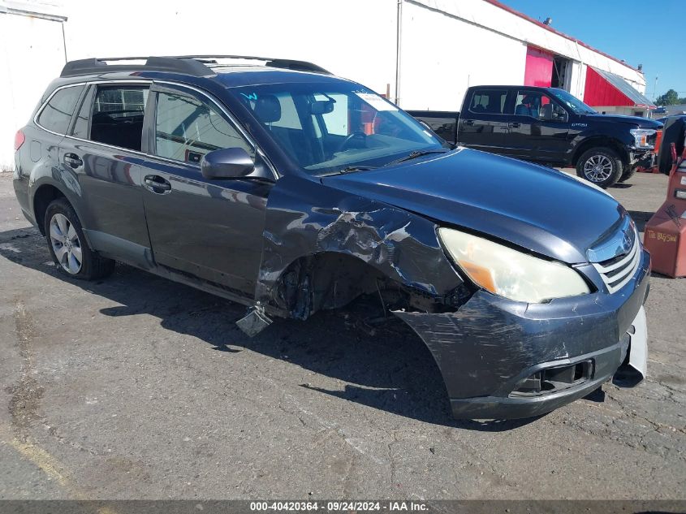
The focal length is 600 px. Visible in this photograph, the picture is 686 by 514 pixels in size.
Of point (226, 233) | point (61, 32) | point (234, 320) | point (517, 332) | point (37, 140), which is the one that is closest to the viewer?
point (517, 332)

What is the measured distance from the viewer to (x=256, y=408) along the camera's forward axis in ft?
10.6

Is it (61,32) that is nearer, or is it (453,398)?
(453,398)

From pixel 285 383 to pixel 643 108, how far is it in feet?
130

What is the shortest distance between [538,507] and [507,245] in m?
1.14

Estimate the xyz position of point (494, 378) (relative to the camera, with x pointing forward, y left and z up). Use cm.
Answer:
(275, -70, -56)

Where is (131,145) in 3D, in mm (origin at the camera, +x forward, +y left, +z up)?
(4367, 1551, 814)

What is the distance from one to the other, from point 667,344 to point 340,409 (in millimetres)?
2341

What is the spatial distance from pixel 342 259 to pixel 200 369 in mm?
1163

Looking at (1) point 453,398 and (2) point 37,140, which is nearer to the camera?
(1) point 453,398

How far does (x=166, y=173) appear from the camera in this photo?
401 cm

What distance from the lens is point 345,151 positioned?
379 centimetres

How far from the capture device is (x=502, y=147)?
11906 millimetres

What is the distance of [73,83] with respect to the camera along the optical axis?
5.05 metres

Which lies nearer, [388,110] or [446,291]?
[446,291]

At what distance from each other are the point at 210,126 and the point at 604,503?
119 inches

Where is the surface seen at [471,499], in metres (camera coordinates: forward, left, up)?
(2.54, -0.55, -1.03)

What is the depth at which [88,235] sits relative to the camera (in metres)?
4.85

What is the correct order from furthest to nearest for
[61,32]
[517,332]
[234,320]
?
[61,32] → [234,320] → [517,332]

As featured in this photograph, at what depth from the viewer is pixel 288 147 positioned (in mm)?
3584

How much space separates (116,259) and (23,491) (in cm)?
238

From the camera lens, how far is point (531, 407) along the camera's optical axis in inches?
108

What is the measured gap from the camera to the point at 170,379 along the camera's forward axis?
3574 millimetres
